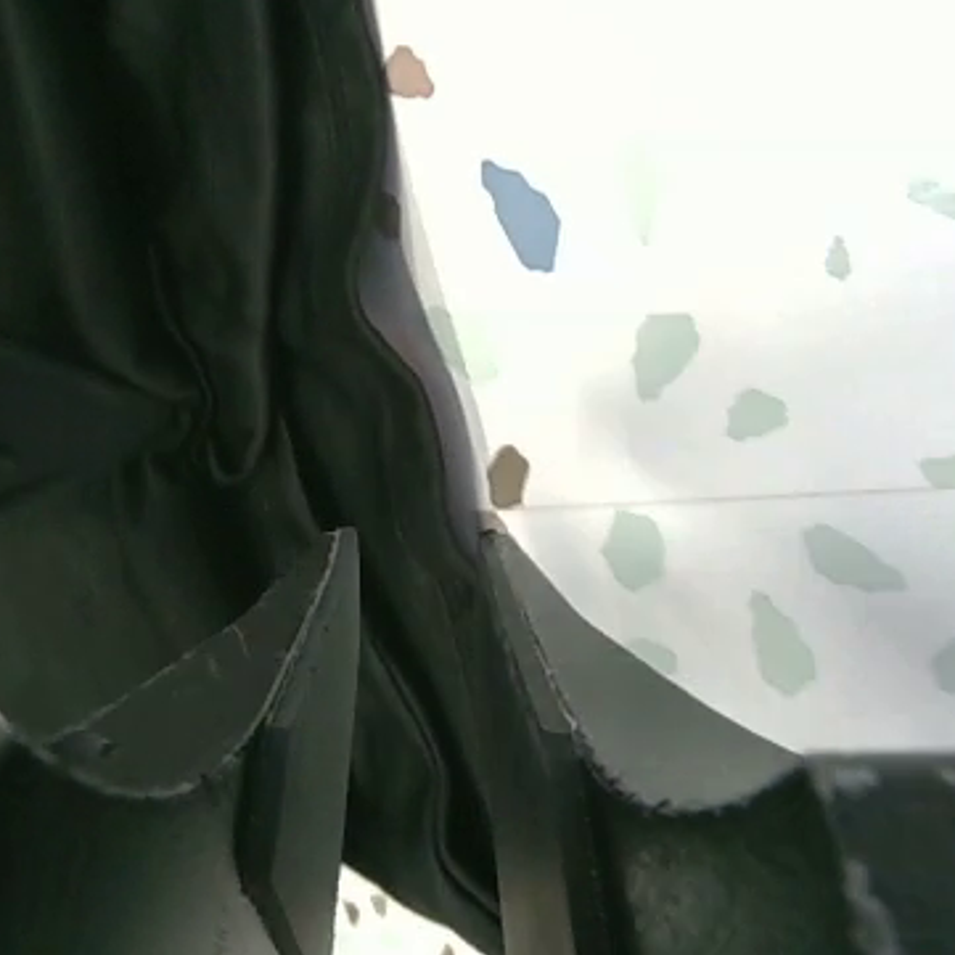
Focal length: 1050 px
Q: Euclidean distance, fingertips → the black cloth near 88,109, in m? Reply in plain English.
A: About 0.122 m.
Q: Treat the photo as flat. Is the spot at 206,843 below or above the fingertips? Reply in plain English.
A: In the photo, the spot at 206,843 is below the fingertips.
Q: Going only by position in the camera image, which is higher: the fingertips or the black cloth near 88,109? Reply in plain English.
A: The black cloth near 88,109 is higher in the camera image.
